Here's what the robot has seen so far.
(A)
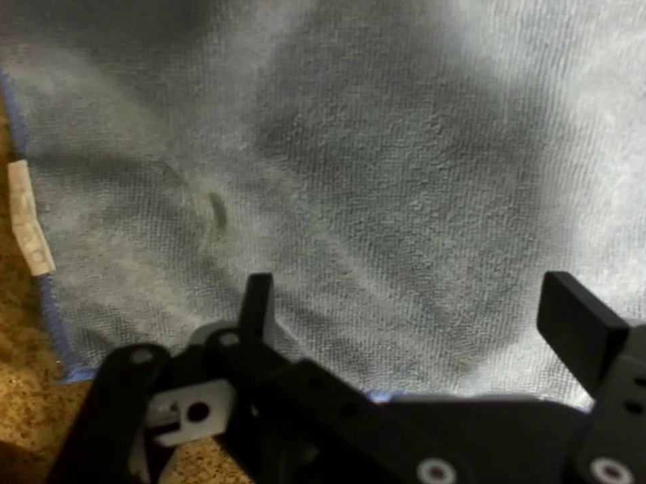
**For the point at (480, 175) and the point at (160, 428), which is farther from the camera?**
the point at (480, 175)

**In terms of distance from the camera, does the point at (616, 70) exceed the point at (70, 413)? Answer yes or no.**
no

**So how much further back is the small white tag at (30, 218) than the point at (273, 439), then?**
4 inches

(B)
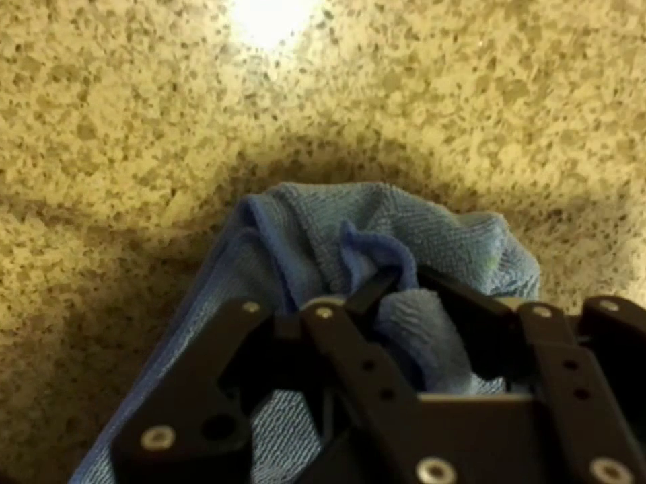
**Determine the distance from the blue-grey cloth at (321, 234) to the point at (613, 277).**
5 inches

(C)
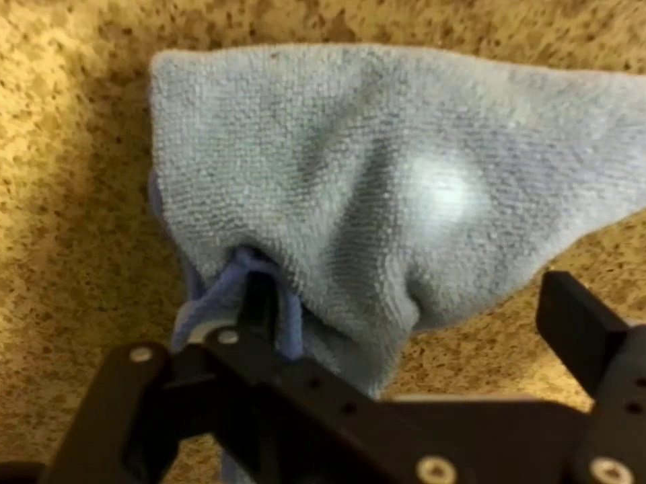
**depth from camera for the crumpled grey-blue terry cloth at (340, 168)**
5 inches

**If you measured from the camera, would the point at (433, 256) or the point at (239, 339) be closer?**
the point at (239, 339)

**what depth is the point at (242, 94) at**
5 inches

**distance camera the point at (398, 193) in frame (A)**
8 inches

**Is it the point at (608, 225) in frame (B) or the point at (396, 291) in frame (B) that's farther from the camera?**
the point at (608, 225) in frame (B)

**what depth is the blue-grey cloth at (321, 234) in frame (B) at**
7 inches

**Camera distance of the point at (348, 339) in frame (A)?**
9 inches

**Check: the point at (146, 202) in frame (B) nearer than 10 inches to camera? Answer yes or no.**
yes

